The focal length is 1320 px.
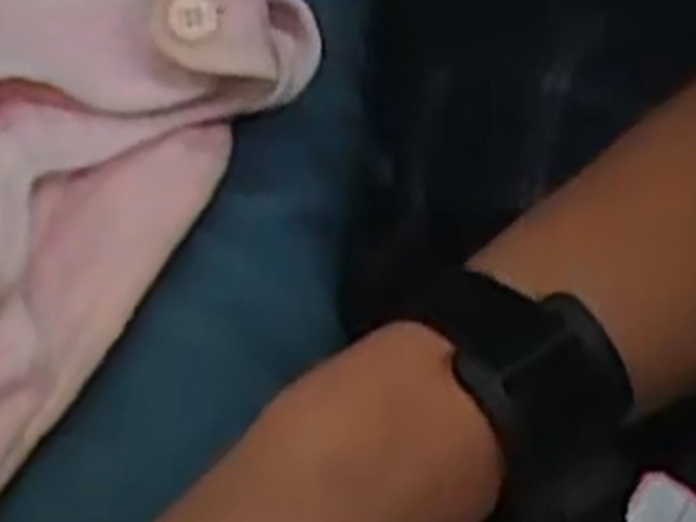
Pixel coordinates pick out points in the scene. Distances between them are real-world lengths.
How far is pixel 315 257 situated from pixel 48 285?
9.1cm

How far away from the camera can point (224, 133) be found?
16.31 inches

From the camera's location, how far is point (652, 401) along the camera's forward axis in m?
0.34

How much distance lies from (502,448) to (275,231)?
0.439 ft

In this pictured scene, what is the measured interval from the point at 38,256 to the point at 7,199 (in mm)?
18

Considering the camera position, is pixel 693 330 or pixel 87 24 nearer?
pixel 693 330

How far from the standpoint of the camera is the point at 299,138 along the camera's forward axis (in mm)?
461

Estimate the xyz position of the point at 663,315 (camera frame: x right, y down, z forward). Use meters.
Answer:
(0.076, 0.013, 0.332)

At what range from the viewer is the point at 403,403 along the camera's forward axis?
291mm

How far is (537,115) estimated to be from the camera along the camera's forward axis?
427mm

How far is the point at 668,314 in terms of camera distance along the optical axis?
1.090 ft

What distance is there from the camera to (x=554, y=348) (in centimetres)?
31.1

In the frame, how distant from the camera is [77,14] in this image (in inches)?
15.77

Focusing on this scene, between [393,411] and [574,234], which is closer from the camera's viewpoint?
[393,411]

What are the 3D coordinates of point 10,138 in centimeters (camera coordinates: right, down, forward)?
(-9.8, -3.6, 37.4)

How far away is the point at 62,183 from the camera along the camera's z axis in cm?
37.7

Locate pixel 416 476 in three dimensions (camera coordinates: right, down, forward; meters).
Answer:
(0.014, 0.046, 0.286)

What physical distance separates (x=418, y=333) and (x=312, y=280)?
4.13 inches

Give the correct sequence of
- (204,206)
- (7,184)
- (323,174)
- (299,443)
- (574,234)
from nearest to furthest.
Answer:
(299,443) < (574,234) < (7,184) < (204,206) < (323,174)

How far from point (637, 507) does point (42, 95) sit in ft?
0.65

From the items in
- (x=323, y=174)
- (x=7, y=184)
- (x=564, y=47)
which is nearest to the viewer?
(x=7, y=184)

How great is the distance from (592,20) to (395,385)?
65.0cm

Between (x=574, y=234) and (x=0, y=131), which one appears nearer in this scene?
(x=574, y=234)
